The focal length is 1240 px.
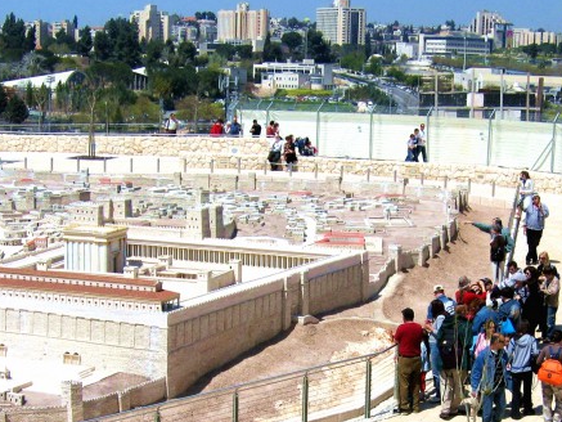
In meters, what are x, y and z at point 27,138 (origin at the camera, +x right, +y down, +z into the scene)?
(-9.33, -2.68, 45.58)

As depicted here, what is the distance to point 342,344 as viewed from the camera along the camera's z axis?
2097 centimetres

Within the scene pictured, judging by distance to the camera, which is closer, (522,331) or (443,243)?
(522,331)

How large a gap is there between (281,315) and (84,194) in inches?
577

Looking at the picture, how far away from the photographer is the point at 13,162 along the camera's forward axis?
1689 inches

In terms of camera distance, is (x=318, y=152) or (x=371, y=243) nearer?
(x=371, y=243)

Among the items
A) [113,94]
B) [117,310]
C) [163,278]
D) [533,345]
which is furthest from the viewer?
[113,94]

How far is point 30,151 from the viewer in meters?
45.6

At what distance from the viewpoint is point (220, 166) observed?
134 feet

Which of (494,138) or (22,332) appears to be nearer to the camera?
(22,332)

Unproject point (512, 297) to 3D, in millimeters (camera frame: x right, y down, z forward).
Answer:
(2736, 1026, 14680)

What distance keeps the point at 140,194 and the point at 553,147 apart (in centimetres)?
1202

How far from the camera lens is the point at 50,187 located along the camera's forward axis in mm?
37365

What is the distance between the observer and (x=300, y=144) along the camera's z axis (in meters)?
40.9

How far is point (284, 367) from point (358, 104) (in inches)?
1124

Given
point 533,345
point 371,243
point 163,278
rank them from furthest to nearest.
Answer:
point 371,243, point 163,278, point 533,345

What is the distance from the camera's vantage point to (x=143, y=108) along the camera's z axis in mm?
77808

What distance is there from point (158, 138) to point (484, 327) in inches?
1270

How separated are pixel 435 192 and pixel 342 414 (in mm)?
22032

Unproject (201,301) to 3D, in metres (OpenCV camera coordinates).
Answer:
(-1.22, 1.39, 19.01)

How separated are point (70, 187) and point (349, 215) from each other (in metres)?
9.45

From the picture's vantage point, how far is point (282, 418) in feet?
44.5

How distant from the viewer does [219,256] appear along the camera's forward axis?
24398 mm
